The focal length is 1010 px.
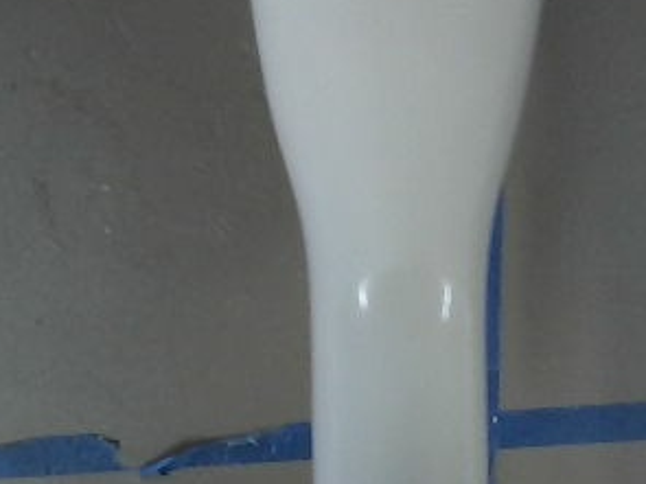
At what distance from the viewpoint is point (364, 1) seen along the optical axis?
0.122 meters

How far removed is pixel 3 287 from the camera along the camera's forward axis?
21.9 cm

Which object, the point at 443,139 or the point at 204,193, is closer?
the point at 443,139

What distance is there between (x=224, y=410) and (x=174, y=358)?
0.056ft

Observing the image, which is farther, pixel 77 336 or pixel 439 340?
pixel 77 336

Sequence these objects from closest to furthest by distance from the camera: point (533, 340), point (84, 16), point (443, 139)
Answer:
point (443, 139) → point (84, 16) → point (533, 340)

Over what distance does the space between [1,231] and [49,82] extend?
3.3 cm

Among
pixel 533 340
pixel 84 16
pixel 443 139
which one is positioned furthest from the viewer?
pixel 533 340

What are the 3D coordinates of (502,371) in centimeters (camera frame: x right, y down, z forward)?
(4.1, 2.9, 22.9)

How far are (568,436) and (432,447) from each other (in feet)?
0.396

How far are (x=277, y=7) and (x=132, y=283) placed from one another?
4.15 inches

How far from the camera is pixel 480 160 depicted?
0.417 ft

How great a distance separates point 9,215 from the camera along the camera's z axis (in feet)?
0.704

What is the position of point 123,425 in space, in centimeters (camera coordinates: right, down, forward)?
(-4.5, 4.2, 22.9)

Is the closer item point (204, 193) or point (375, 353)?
point (375, 353)

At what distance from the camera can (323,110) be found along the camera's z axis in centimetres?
12.6

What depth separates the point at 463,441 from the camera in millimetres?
125

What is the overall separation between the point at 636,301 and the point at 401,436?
0.120 meters

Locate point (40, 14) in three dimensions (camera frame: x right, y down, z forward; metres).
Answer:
(-0.056, -0.045, 0.204)

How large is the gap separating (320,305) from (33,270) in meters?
0.108

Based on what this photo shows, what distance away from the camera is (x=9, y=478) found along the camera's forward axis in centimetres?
23.1

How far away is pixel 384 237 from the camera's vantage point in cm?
12.4

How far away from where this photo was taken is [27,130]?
0.210m
